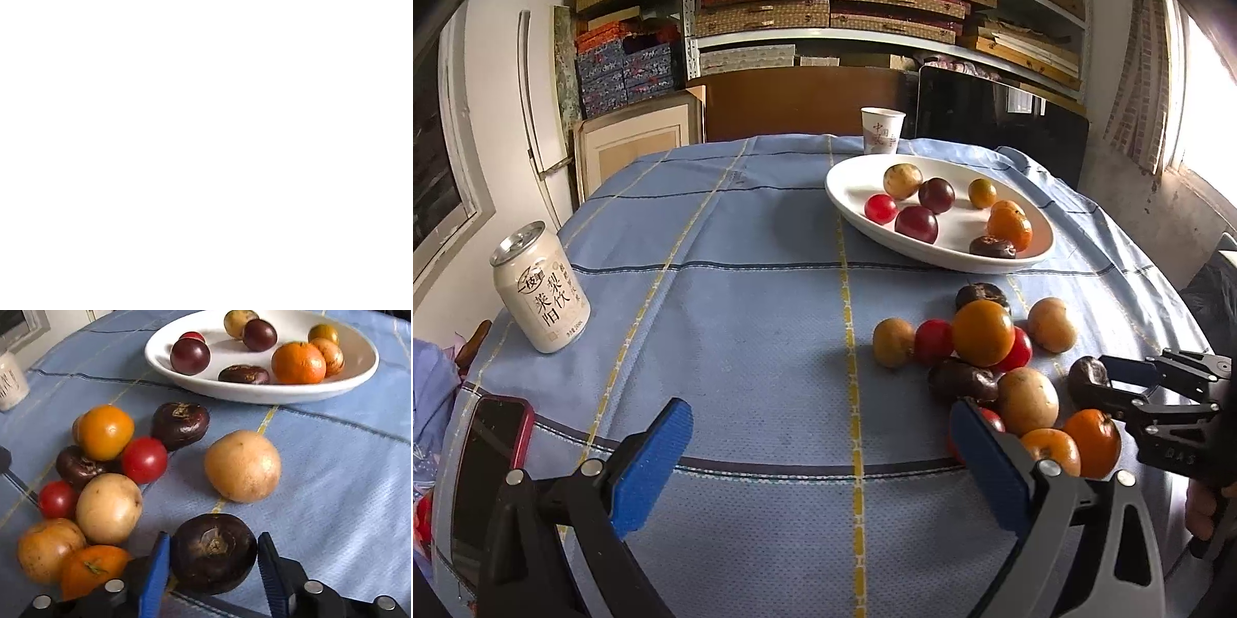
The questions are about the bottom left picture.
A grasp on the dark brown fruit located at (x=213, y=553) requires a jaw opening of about 0.039 metres.
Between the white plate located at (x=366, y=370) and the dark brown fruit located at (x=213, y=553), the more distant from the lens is the white plate.
